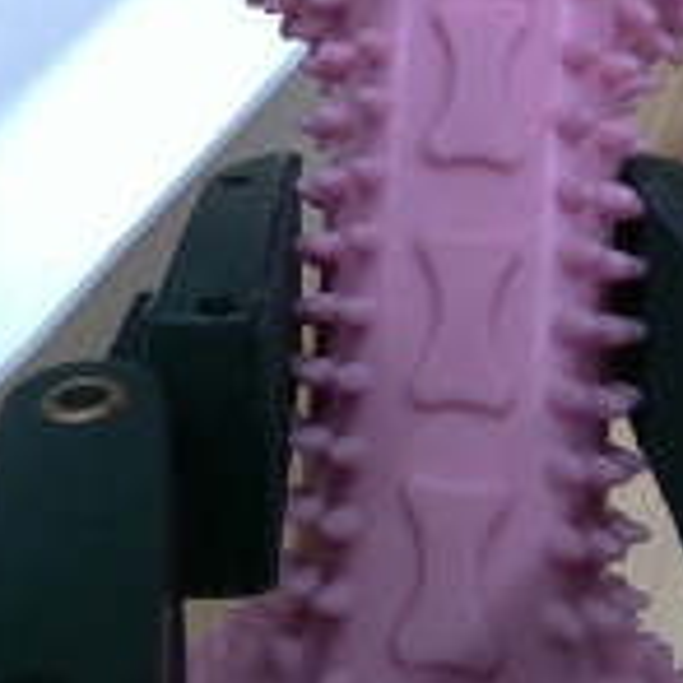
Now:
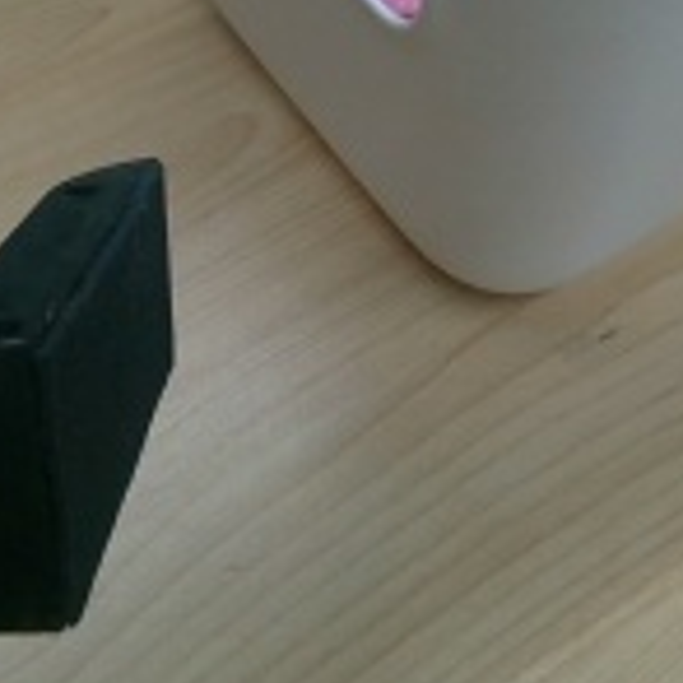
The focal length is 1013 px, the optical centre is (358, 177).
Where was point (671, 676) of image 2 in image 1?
out of view
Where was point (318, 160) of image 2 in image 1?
out of view
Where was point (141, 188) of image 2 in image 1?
on the gripper
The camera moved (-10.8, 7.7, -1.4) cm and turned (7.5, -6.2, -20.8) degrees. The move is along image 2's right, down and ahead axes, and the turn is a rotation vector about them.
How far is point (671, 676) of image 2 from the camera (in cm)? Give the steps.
Match in image 1: out of view, so can't triangulate
Estimated depth ≈ 23.0 cm
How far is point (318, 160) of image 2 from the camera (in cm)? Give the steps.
Match in image 1: out of view, so can't triangulate
Estimated depth ≈ 30.1 cm
